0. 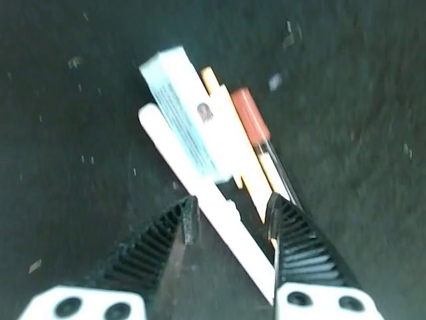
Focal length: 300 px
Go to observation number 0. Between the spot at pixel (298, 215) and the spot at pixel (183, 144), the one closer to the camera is the spot at pixel (298, 215).
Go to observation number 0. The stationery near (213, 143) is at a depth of 14.4 cm.
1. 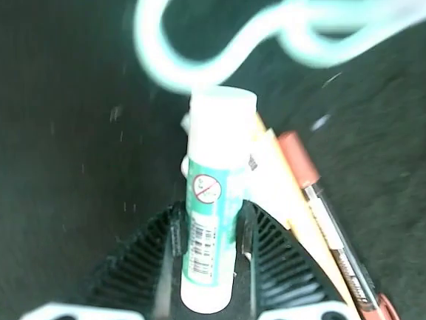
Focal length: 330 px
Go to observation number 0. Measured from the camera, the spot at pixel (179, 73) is 13.7 cm away.
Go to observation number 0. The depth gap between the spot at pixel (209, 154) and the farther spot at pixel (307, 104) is 2.5 cm.
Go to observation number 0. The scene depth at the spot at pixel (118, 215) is 16.8 cm.
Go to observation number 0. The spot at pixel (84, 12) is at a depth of 14.7 cm.
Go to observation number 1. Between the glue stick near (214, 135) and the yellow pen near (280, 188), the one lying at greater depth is the yellow pen.
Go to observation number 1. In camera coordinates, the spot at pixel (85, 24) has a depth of 15.7 cm.
